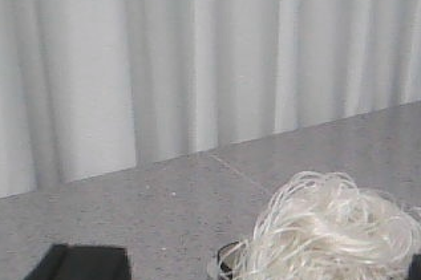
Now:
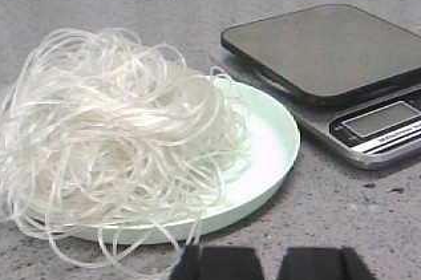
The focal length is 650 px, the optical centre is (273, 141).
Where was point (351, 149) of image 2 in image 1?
out of view
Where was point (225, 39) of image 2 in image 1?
[221, 259]
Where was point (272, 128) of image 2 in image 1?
out of view
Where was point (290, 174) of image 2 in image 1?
out of view
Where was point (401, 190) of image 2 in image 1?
out of view
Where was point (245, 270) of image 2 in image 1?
on the gripper
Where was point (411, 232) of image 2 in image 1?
out of view
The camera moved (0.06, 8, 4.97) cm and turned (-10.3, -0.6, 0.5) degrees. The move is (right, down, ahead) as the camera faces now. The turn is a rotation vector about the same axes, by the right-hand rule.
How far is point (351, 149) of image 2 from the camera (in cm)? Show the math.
In image 1: out of view, so can't triangulate
Estimated depth ≈ 40.1 cm
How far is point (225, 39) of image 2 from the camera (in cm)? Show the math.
In image 1: (221, 259)
Lens distortion: small
With the camera's turn undone = (221, 259) rotated by (10.3, 0.6, -0.5) degrees = (229, 141)
Shift in y = 141 - 39 = 102 px
Pixels from centre = 141 - 141 = 0 px
Depth = (focal length * move down - pixels from centre * move ahead) / shift = (650 * 8 - 0 * 4.97) / 102 = (5200 - 0) / 102 = 5200 / 102 = 51.0 cm
